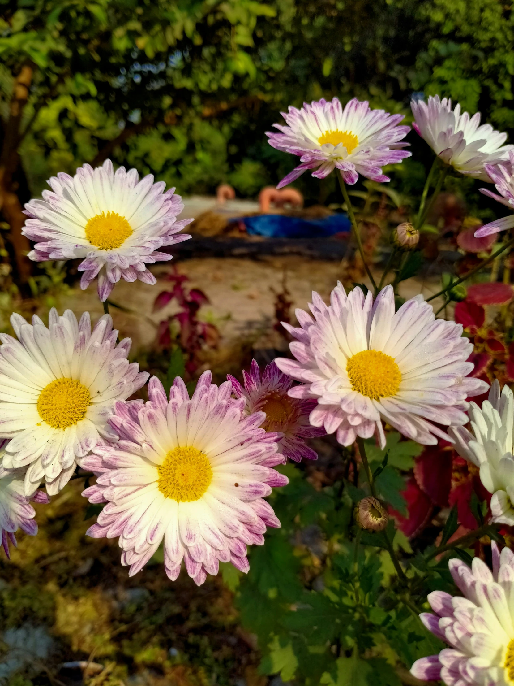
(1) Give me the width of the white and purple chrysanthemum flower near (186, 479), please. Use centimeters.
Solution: 6.3 cm
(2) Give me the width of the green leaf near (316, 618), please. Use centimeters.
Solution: 2.5 cm
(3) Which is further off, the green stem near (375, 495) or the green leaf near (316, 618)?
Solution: the green leaf
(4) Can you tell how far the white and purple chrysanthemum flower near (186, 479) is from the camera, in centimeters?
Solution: 19.6 cm
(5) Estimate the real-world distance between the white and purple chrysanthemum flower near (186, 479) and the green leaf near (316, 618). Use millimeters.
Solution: 97 mm
